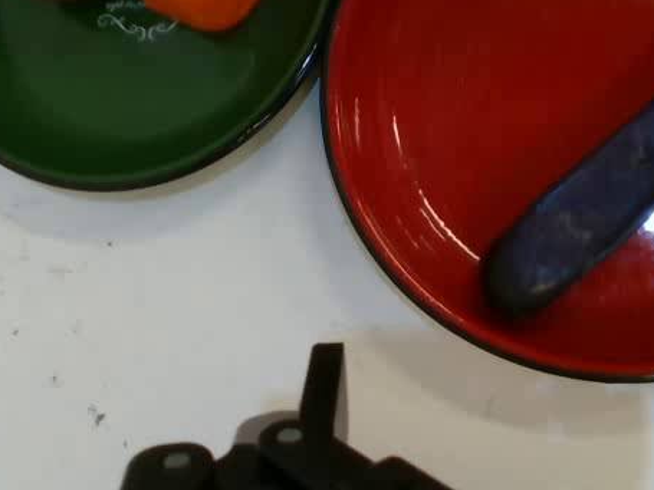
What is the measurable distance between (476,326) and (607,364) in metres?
0.052

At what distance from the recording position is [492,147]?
0.387 metres

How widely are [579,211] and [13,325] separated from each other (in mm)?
278

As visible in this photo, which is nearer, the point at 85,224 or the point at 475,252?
the point at 475,252

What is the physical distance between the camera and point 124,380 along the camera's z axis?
42.5 cm

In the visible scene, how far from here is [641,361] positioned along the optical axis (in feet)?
1.101

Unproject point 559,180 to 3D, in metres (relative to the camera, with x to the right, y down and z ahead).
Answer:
(0.096, -0.027, 0.354)

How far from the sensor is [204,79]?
16.68 inches

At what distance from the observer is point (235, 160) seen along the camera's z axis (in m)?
0.420

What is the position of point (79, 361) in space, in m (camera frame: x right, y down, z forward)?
(-0.119, 0.056, 0.431)

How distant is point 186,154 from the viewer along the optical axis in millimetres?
400

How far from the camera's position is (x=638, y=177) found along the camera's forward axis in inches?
13.32

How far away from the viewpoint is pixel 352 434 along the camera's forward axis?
39.4 cm

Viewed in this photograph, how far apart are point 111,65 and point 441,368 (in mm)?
220

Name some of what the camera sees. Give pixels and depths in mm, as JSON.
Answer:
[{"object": "red plate", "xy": [490, 86], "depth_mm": 389}]

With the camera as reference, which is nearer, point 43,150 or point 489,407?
point 489,407

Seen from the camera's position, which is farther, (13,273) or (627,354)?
(13,273)

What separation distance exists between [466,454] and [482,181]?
121 millimetres
